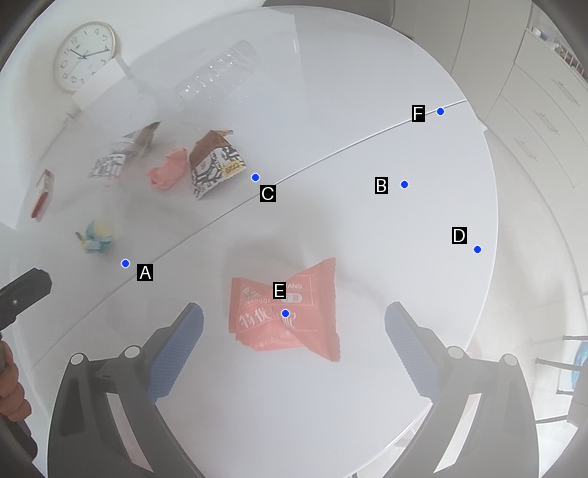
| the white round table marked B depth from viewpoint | 16.4 cm. |
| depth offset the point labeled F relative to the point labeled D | 5.0 cm. |
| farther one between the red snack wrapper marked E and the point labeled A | The point labeled A. |
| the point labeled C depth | 18.2 cm. |
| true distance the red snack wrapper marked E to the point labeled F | 26.8 cm. |
